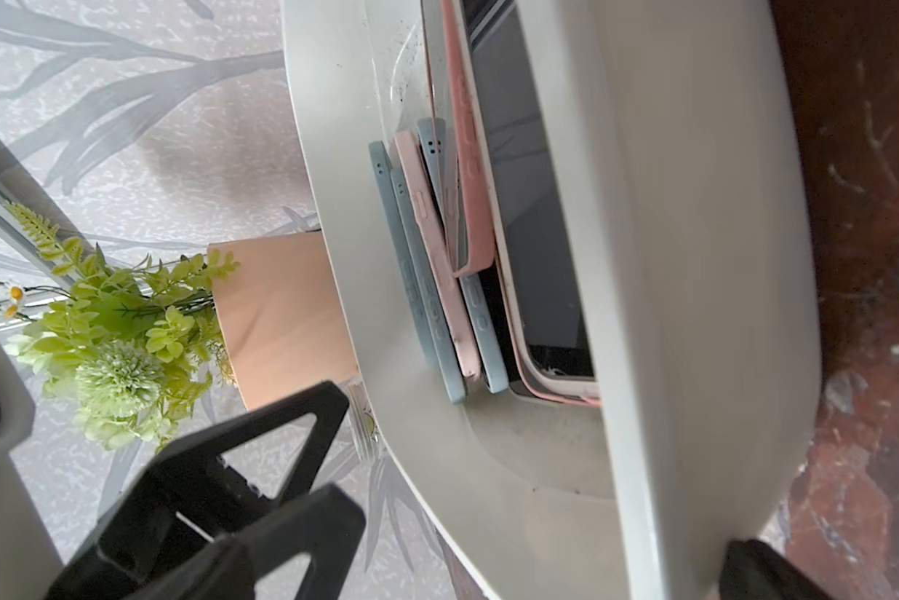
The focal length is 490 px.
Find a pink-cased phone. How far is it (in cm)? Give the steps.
Location: (474, 362)
Edge pixels: (402, 130), (474, 378)
Size in pixels = sqrt((474 - 402)**2 + (378 - 130)**2) = 258 px
Physical size ~ 15.0 cm
Depth = focal length * physical size / size in pixels = 490 * 15.0 / 258 = 28.5 cm
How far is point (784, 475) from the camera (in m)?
0.105
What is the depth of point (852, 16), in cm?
10.3
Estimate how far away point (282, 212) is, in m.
0.805
